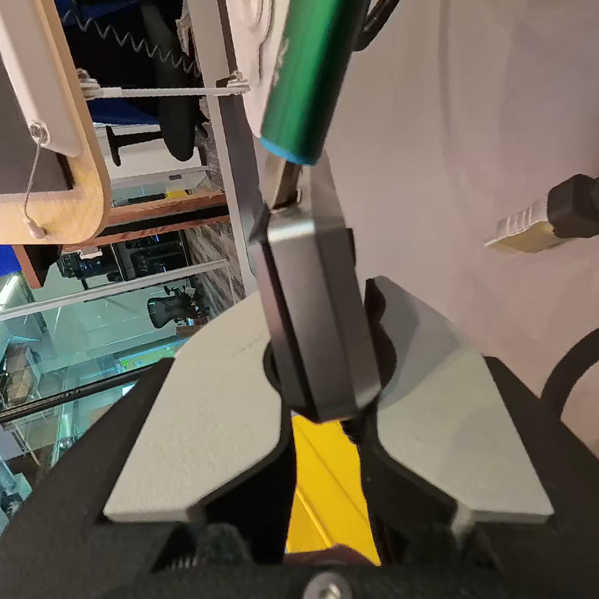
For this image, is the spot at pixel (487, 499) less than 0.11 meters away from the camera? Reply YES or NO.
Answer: YES
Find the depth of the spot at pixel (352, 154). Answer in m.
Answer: 0.277
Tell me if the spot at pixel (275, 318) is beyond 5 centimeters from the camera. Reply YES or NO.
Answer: YES
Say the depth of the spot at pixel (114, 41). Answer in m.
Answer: 1.428
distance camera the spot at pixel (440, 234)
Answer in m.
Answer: 0.215
